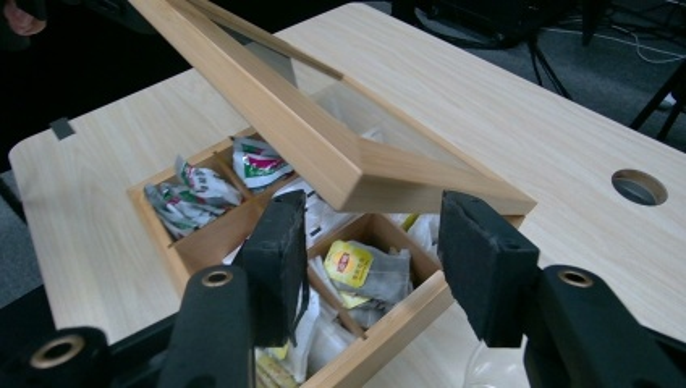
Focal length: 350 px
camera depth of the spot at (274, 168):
12.3 inches.
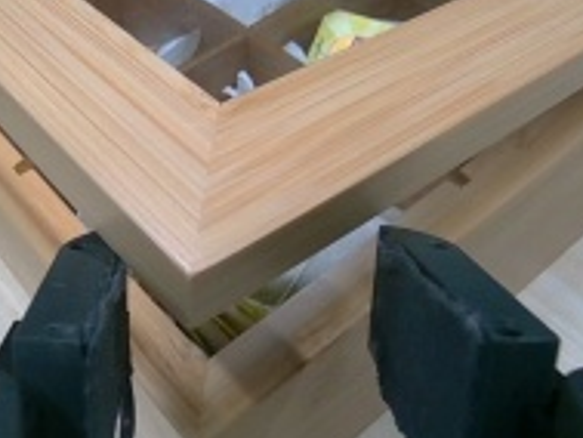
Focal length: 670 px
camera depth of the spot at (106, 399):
2.9 inches.
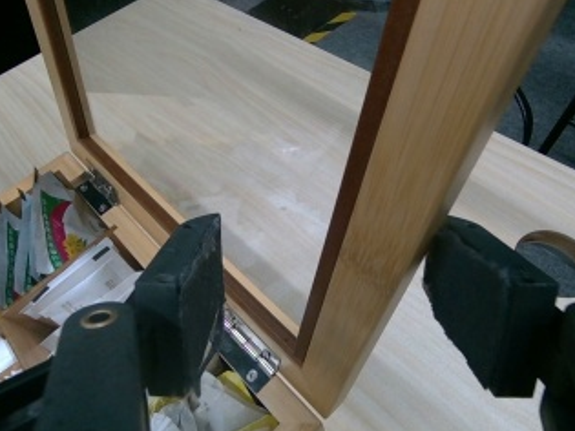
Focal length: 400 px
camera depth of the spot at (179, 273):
2.9 inches.
